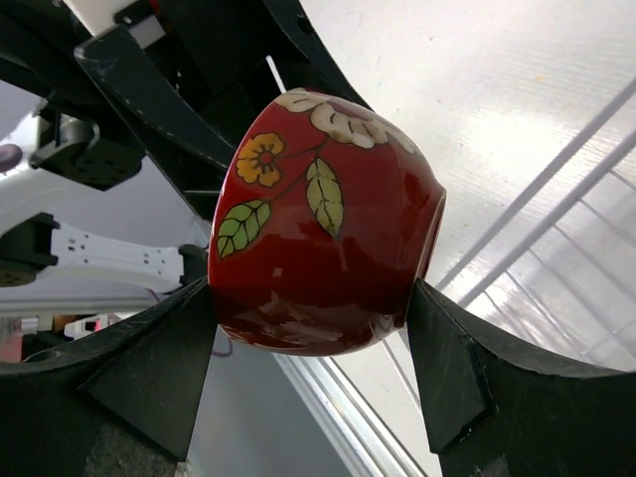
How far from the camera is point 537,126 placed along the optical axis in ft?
1.17

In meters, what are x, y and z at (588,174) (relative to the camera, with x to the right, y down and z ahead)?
(0.217, -0.052, 0.319)

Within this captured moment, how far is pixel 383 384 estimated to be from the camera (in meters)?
0.47

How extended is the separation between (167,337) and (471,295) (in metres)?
0.35

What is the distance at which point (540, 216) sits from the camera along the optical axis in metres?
0.35

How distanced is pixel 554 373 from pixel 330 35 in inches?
25.25

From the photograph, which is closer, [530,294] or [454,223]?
[530,294]

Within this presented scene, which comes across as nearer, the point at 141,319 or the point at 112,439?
the point at 112,439

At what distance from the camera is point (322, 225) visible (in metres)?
0.12

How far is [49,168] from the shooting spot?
291 mm

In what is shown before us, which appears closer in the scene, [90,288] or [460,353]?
[460,353]

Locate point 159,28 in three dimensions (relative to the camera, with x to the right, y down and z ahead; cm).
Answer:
(-7.7, -9.6, 17.9)

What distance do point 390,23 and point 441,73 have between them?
12.6 centimetres

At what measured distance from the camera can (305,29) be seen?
193 millimetres

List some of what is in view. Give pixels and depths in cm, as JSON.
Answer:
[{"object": "bowl", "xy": [318, 248], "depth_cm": 12.3}]

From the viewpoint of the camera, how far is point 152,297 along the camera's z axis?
36.92 inches

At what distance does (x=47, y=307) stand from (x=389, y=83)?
77.9 centimetres

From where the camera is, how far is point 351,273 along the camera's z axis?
12.7cm
